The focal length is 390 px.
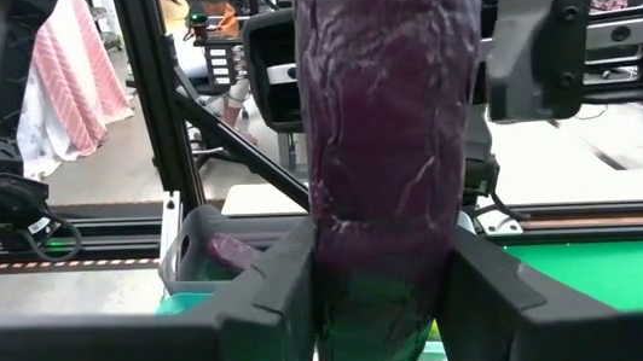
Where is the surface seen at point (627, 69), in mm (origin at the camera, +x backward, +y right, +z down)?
(-161, 129, -47)

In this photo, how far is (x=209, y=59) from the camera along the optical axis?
1.99 metres

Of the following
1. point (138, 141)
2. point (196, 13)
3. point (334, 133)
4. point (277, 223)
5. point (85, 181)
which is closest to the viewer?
point (334, 133)

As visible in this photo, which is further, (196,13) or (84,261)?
(196,13)

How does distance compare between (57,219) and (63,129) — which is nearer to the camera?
(57,219)

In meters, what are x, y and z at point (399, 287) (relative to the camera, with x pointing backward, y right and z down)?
(-0.086, 0.017, 0.024)

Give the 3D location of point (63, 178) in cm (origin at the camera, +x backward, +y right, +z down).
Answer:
(-290.3, -190.7, -1.9)

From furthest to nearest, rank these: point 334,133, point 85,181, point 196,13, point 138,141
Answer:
point 138,141, point 85,181, point 196,13, point 334,133

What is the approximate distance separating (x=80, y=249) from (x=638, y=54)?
0.66m

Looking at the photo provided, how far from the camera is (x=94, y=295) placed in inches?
19.89

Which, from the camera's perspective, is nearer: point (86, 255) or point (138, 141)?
point (86, 255)

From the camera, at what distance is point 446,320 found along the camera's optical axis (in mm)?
87

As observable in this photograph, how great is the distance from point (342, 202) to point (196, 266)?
458mm

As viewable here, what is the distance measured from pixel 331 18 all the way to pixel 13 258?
0.67 meters

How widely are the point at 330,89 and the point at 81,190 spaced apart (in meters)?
3.13

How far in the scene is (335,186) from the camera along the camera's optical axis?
0.267 ft

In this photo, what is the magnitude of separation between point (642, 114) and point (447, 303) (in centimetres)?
386.2

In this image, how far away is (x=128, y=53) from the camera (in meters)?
0.42

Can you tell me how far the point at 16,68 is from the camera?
509 millimetres

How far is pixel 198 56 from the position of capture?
6.824 feet

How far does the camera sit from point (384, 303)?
3.47 inches

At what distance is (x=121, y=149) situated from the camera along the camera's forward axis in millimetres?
3285

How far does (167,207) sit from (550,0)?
0.48m
